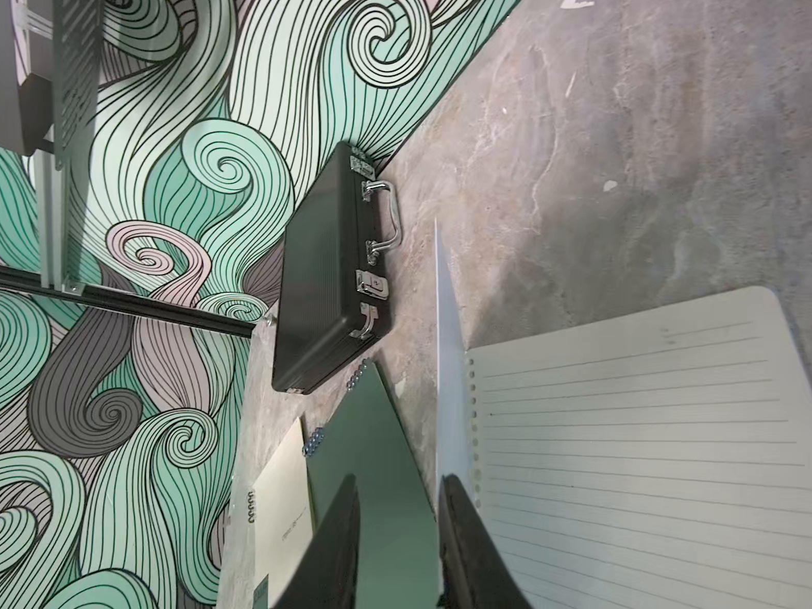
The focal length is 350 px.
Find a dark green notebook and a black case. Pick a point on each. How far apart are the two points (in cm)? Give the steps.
Dark green notebook: at (361, 446), depth ≈ 37.4 cm
Black case: at (324, 309), depth ≈ 39.1 cm
Gap across the image ≈ 14.4 cm
Depth gap = 39.1 - 37.4 = 1.7 cm
Distance = √(gap across the image² + depth gap²) = √(14.4² + 1.7²) = 14.5 cm
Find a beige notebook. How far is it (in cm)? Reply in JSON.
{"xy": [283, 513], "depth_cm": 47.7}
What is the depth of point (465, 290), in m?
0.317
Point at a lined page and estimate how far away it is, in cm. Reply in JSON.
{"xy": [660, 487], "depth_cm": 17.5}
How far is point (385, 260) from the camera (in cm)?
44.0
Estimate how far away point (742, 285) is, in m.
0.172
